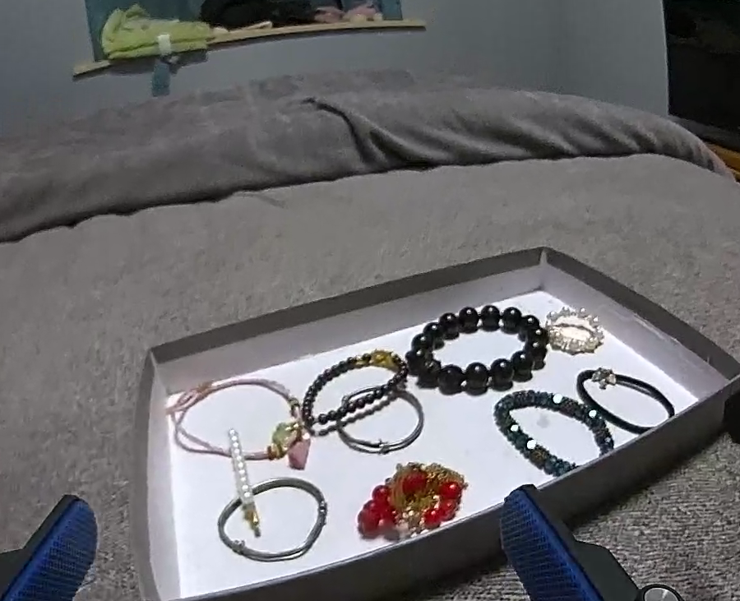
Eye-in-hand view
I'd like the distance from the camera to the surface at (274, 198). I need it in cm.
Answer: 69.3 cm.
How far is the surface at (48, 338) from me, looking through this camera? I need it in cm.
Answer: 37.9 cm.
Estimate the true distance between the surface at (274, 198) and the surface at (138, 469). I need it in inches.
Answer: 21.3 in.
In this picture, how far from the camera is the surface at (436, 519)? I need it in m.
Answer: 0.193 m.
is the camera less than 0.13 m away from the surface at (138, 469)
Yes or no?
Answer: No.
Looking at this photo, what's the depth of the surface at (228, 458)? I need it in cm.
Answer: 24.4 cm.
